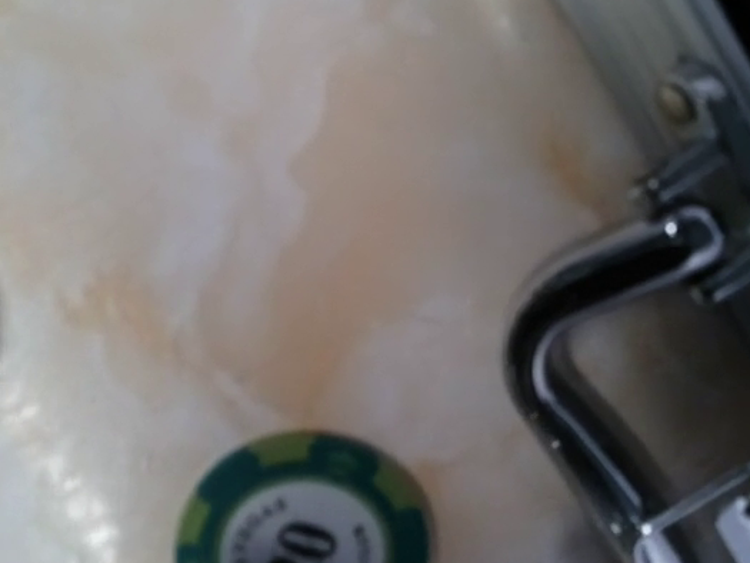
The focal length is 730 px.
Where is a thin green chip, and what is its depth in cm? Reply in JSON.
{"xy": [302, 510], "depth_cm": 10.9}
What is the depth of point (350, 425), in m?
0.110
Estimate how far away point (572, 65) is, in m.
0.110
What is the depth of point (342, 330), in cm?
10.9
